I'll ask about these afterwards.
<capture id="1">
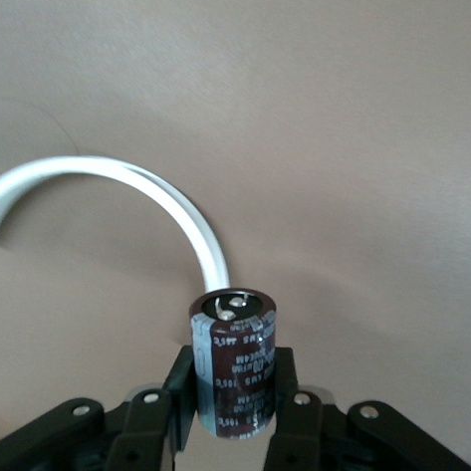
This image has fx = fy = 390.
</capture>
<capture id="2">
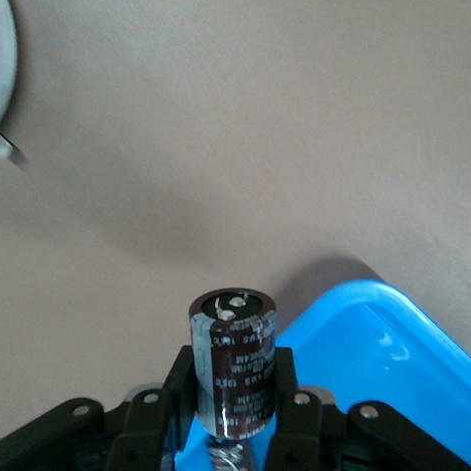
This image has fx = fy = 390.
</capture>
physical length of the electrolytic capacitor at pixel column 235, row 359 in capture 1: 5cm
